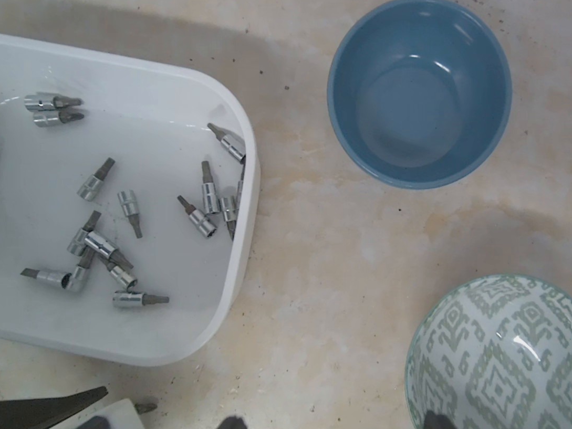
Q: Need depth of the grey-patterned bowl located at [509, 377] from the camera. Answer in metres.
A: Looking through the camera, the grey-patterned bowl located at [509, 377] is about 0.224 meters away.
Q: Please estimate how far the blue bowl located at [419, 93] lies from the grey-patterned bowl located at [509, 377]. Answer in metres.
A: The segment joining the blue bowl located at [419, 93] and the grey-patterned bowl located at [509, 377] has a length of 0.198 meters.
Q: Tell me the distance from the camera to the storage box located at [239, 267]. Answer in metres.
A: The storage box located at [239, 267] has a depth from the camera of 0.218 meters.
Q: depth from camera for point [334, 198]
Answer in metres.
A: Point [334, 198] is at a depth of 0.264 meters.
